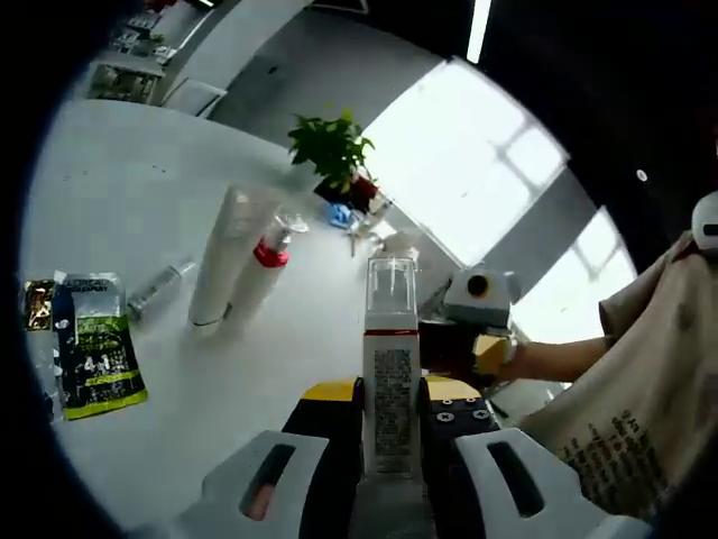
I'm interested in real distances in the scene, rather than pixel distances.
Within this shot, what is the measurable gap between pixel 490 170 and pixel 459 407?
2350mm

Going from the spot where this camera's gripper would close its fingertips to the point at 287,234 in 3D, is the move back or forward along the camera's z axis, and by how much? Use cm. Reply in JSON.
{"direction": "forward", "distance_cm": 9.0}

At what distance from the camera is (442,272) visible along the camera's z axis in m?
2.217

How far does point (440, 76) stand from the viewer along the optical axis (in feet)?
5.710

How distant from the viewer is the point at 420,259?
2.221 metres

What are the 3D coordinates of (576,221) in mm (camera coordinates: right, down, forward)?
(1999, -555, 1803)

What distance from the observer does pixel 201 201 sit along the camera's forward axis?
36.2 centimetres

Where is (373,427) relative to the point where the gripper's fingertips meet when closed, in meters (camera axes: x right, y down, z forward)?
(-0.002, 0.021, -0.028)

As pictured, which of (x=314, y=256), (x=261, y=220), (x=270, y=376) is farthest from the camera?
(x=314, y=256)

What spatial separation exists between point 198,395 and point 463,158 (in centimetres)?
236.8

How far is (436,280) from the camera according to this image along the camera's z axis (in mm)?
2240

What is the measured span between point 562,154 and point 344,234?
2.429m

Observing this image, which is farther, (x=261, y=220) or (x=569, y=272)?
(x=569, y=272)

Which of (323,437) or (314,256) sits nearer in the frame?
(323,437)

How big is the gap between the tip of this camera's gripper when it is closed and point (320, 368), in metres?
0.231

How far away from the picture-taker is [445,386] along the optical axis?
8.9cm

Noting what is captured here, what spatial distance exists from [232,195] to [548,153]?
8.738ft

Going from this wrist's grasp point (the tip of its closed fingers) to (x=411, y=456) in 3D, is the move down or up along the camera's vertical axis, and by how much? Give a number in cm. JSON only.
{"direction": "down", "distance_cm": 3.7}

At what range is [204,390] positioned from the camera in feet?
0.558

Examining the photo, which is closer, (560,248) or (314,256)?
(314,256)

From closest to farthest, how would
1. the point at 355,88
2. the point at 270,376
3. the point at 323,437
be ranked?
the point at 323,437 → the point at 270,376 → the point at 355,88

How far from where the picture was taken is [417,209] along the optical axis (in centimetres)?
216.3

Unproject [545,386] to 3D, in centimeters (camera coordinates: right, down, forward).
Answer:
(185.8, 126.4, 201.3)

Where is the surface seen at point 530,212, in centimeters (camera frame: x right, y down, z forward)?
(141.4, -60.1, 190.7)

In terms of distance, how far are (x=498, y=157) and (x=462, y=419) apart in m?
2.413

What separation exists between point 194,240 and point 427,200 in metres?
2.075

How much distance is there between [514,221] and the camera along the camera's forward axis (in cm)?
200.8
